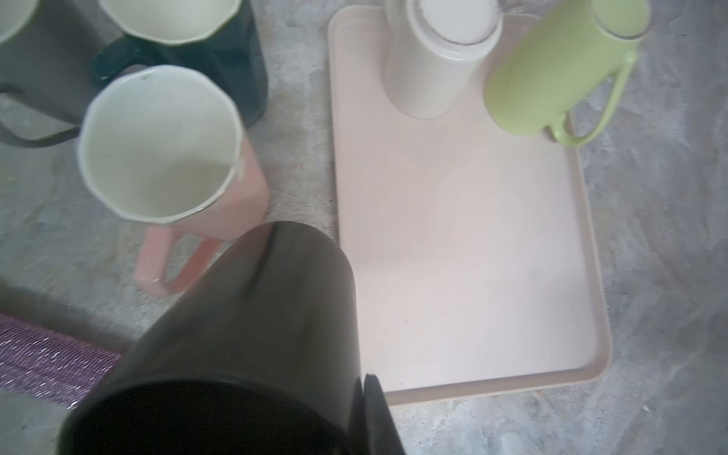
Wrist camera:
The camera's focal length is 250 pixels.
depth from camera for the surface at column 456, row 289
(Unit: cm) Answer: 25.8 cm.
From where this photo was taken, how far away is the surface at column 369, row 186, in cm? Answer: Roughly 26.2 cm.
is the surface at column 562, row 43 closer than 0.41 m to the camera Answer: yes
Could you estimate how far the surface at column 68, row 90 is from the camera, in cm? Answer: I'd say 18.3 cm.
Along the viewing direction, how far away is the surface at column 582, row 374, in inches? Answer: About 10.1 in.
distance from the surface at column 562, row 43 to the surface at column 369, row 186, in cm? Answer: My estimate is 19.2 cm.
